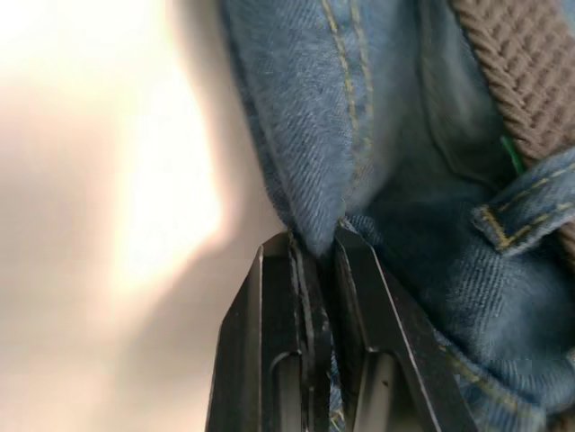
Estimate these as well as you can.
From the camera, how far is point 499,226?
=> 7.9 cm
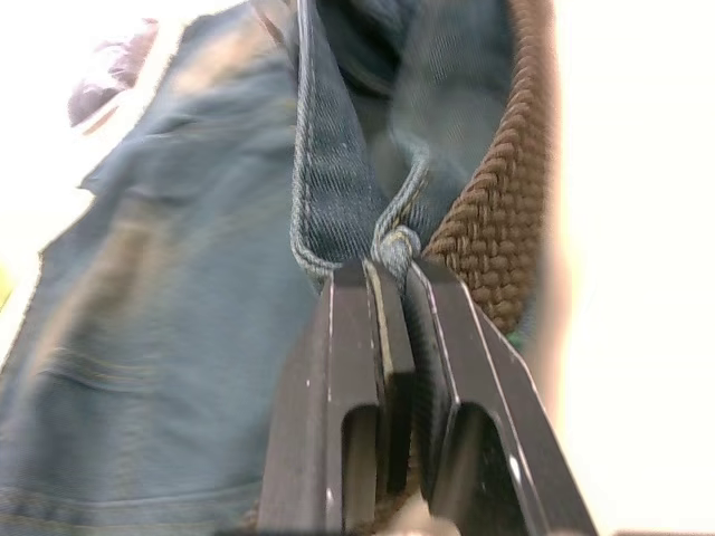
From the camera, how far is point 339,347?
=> 6.3 cm
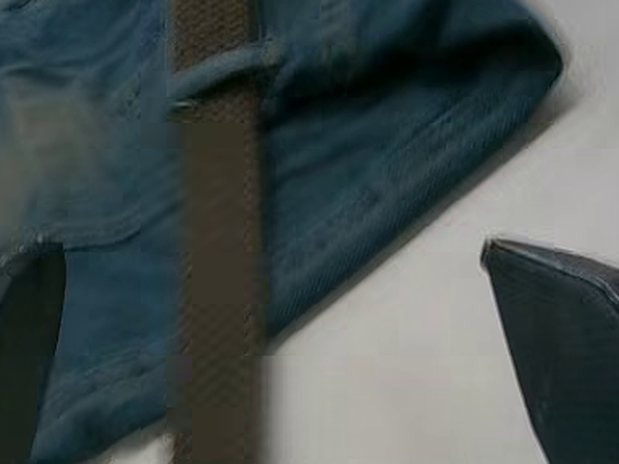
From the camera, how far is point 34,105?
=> 31.3 cm
